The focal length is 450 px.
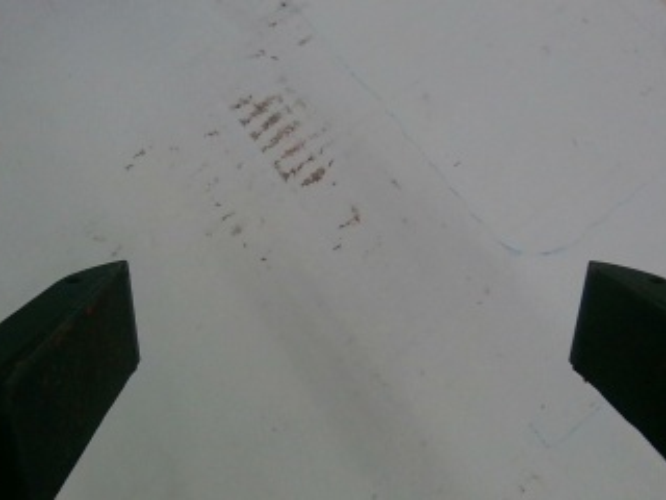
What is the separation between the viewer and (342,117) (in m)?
0.275

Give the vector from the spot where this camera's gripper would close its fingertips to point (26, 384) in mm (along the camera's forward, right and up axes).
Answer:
(-55, -44, -12)

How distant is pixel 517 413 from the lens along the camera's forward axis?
0.237m

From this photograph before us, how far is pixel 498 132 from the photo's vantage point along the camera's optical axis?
27.9 cm

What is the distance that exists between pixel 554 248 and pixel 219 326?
7.54 inches

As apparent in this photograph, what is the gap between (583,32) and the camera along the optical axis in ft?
0.993

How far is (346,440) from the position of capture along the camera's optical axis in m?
0.228

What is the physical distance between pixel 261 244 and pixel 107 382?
0.174 metres

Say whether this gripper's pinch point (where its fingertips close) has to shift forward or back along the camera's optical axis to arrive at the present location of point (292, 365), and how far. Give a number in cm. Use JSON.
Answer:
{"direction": "forward", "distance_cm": 12.3}

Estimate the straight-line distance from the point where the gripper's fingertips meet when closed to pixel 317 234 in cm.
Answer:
14.4

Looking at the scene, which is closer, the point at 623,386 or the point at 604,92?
the point at 623,386

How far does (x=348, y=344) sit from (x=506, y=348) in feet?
0.276

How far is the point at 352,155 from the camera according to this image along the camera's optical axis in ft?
0.883

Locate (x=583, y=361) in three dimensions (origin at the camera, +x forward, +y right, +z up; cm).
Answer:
(9.3, 5.0, -2.2)

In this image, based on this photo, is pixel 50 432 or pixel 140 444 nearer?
pixel 50 432

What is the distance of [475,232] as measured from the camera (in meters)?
0.261

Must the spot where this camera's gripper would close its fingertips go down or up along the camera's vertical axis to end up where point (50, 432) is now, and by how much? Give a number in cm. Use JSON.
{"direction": "down", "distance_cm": 2.0}

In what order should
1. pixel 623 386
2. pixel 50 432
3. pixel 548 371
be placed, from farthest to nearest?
1. pixel 548 371
2. pixel 623 386
3. pixel 50 432

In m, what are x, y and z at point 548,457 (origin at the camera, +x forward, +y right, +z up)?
(0.232, 0.108, -0.104)

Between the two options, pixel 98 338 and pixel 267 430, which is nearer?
pixel 98 338

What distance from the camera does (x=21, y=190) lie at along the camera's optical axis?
0.825 feet

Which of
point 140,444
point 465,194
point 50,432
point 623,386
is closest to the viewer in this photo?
point 50,432

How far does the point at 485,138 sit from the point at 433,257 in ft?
0.272

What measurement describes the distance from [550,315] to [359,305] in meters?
0.104

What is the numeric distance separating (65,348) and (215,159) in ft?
0.688

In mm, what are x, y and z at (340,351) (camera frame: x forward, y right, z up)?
(239, 4, -53)

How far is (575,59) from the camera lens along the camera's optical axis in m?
0.296
